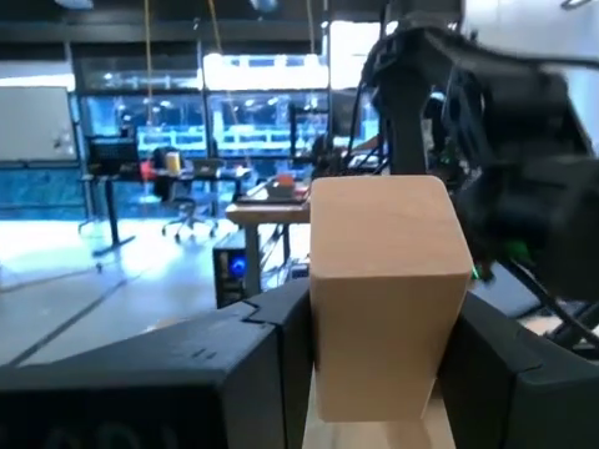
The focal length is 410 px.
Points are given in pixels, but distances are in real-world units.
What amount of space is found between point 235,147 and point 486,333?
4061 mm

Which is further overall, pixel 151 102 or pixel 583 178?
pixel 151 102

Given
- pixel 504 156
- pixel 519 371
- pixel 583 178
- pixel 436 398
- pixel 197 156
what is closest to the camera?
pixel 519 371

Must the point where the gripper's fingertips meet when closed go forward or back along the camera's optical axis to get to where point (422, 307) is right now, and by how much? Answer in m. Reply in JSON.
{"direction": "back", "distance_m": 0.031}

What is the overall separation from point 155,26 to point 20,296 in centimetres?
269.8

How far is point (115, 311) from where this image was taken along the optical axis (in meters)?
2.648

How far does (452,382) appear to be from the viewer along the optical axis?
0.082 m

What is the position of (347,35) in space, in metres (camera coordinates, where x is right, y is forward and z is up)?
(0.479, 3.954, 1.857)

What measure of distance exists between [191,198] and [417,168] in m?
3.691

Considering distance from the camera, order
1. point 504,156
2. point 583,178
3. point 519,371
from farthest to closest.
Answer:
point 504,156, point 583,178, point 519,371

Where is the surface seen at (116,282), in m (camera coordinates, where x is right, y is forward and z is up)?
(-1.358, 3.125, -0.435)

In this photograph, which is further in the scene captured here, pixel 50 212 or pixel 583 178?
pixel 50 212

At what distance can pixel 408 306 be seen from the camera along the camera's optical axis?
7.7 centimetres

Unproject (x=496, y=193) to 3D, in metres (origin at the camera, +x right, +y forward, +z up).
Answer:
(0.127, 0.250, 0.020)

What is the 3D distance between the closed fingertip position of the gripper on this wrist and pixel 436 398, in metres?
0.409

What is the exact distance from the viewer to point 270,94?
12.964ft

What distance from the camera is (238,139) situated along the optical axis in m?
4.001

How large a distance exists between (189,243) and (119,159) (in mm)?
1004

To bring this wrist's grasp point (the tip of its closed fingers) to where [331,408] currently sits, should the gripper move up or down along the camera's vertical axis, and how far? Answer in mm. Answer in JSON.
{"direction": "down", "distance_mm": 30}

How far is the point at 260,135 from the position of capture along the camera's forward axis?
13.055 ft

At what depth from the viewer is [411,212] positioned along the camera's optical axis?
0.084 metres

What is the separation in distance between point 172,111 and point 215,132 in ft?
1.690

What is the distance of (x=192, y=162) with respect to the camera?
3.828 meters

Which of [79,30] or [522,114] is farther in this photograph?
[79,30]

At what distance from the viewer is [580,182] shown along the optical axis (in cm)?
19.9

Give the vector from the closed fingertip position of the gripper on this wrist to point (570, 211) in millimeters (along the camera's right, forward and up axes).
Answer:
(122, 90, 27)

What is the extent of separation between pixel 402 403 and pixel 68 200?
4.663 metres
